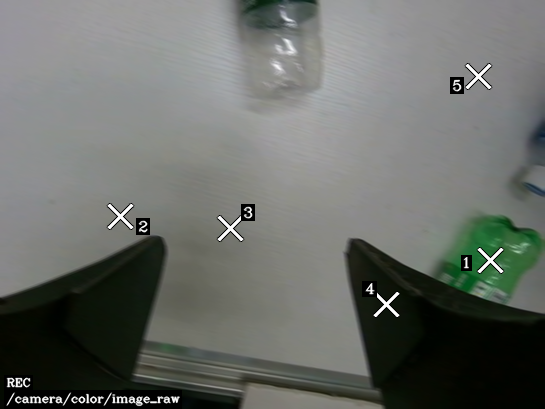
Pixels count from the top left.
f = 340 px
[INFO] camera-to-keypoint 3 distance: 0.34 m.
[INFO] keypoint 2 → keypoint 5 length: 0.38 m.
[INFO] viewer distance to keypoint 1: 0.32 m.
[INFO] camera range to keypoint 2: 0.32 m.
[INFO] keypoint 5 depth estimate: 0.33 m.
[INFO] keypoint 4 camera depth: 0.10 m.
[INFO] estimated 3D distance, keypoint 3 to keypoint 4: 0.25 m.
